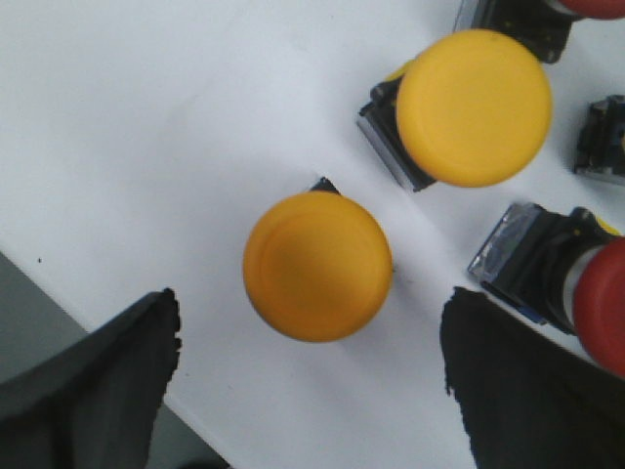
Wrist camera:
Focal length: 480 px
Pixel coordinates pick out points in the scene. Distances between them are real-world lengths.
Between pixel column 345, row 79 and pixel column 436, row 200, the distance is 6.2 cm.
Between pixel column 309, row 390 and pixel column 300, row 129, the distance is 10.8 cm.
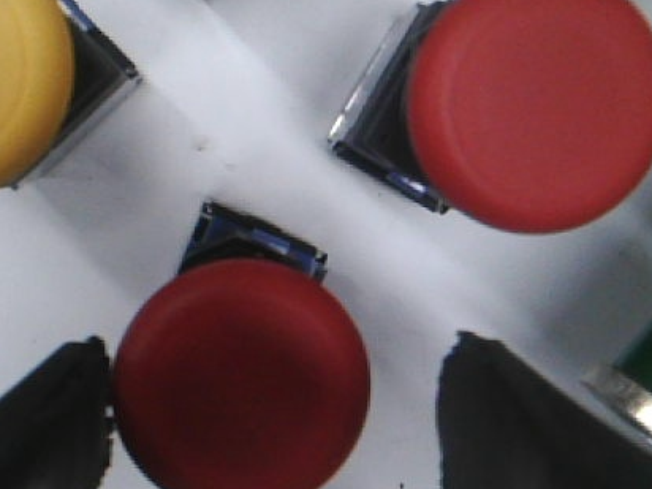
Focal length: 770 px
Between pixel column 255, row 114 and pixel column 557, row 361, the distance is 9.7 cm.
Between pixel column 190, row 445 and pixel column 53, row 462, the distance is 2.4 cm.
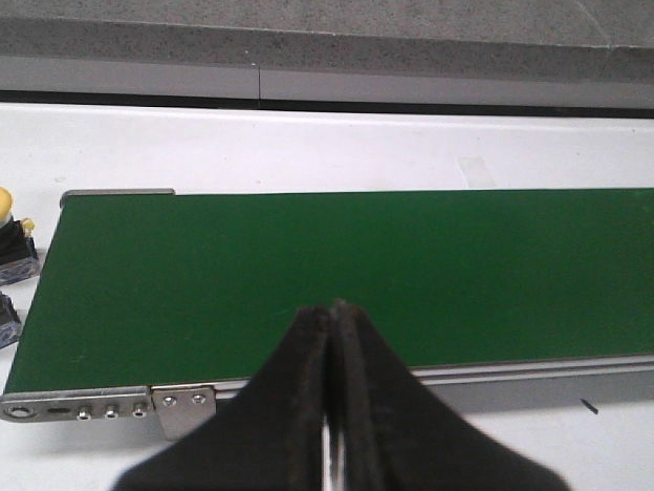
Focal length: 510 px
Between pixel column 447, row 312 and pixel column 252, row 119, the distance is 33.0 cm.
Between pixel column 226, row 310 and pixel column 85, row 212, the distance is 13.1 cm.
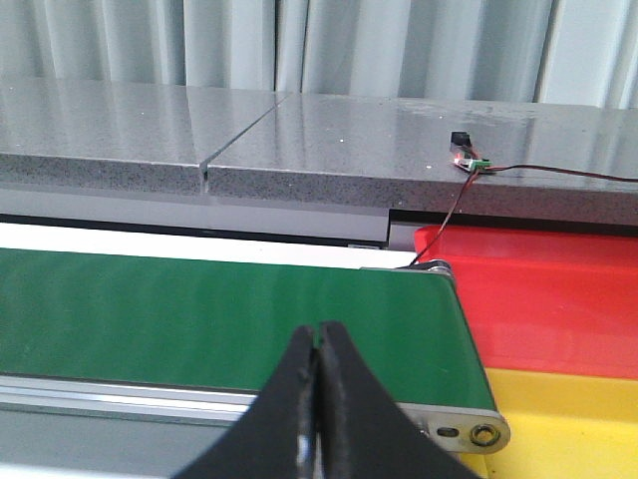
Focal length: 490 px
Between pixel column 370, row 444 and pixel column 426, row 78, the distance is 120.6 cm.
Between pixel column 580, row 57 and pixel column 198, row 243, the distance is 93.7 cm.
